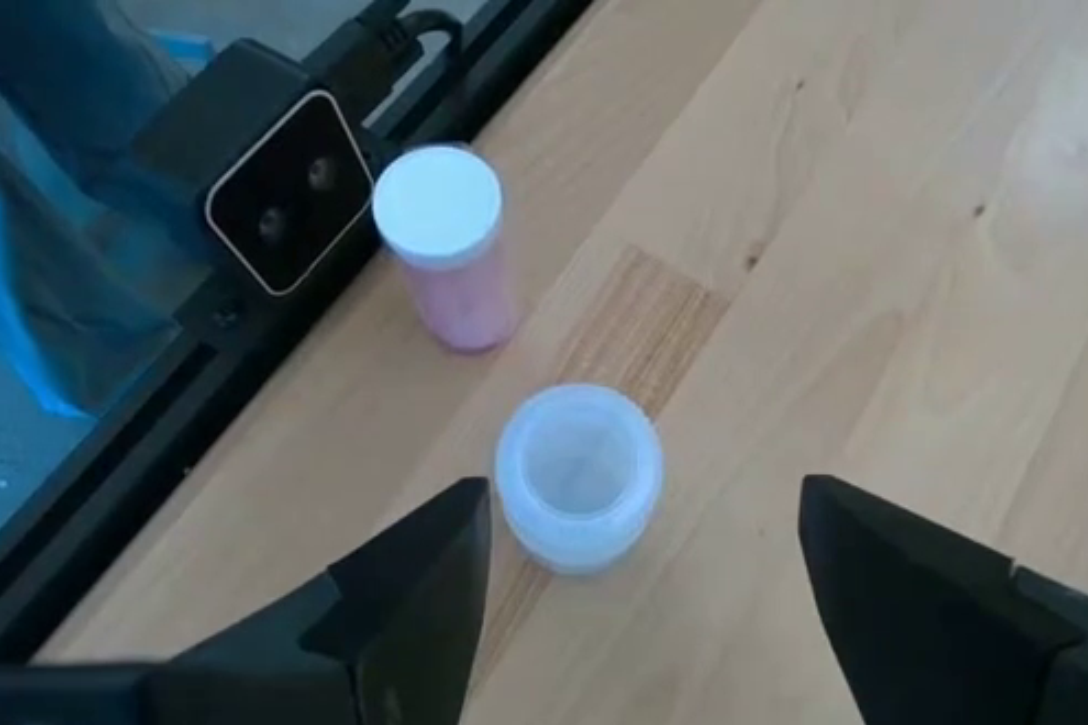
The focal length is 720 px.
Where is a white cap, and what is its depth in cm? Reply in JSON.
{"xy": [579, 462], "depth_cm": 13.3}
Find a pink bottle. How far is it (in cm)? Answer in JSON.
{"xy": [438, 201], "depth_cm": 14.7}
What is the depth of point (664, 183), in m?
0.223
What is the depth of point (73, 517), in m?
0.184
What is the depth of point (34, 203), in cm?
72.5
